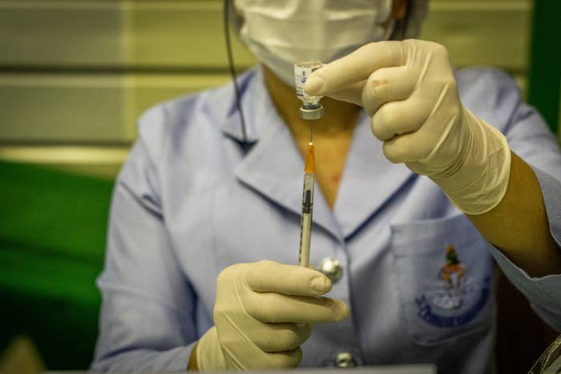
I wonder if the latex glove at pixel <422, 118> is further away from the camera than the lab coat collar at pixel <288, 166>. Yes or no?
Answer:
no
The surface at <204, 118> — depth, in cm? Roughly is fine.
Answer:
97
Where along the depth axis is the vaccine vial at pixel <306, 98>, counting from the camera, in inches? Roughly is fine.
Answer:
28
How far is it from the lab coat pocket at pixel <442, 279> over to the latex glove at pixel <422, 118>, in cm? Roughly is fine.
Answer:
20
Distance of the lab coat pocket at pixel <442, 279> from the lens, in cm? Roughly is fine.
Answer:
86
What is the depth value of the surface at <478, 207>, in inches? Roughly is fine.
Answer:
30
